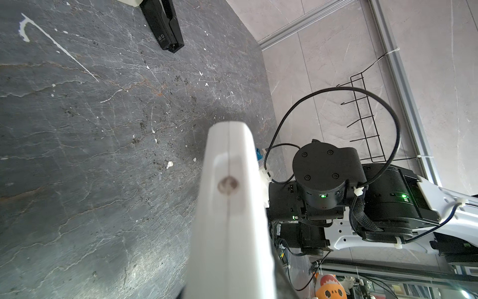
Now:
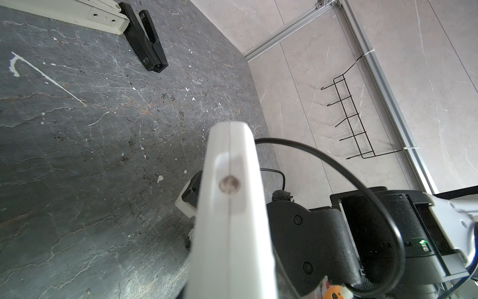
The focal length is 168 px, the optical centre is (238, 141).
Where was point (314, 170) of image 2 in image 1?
hidden
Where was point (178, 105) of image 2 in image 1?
[191, 89]
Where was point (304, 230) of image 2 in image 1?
moved
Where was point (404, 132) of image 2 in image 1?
[420, 139]
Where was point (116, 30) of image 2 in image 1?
[133, 1]
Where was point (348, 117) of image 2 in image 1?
[361, 118]
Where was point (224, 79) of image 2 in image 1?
[238, 67]
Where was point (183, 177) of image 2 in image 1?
[192, 165]
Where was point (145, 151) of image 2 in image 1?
[156, 135]
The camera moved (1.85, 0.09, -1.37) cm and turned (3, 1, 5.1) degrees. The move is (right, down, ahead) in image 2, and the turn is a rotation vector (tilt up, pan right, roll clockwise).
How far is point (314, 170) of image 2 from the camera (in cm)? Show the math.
Same point in image 1: hidden, so can't triangulate
Depth ≈ 77.0 cm
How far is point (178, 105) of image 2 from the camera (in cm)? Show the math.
Same point in image 1: (191, 89)
Lens distortion: small
Corrected for the turn = (191, 89) rotated by (-3, -1, -5.1) degrees = (184, 103)
Shift in x = 184 - 178 = 6 px, too small to triangulate
Depth ≈ 34.6 cm
